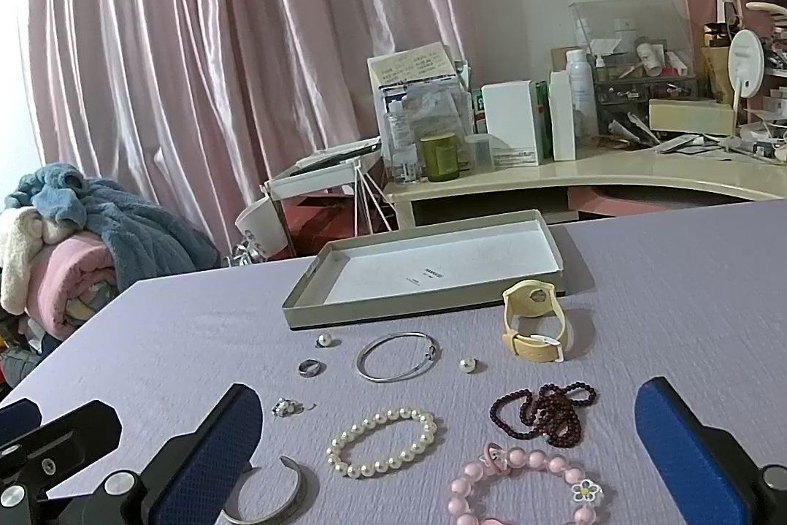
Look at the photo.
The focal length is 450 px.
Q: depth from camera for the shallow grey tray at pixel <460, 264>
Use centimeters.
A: 53.8
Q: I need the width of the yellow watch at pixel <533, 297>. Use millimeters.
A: 57
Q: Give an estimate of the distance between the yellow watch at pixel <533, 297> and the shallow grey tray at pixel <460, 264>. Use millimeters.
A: 158
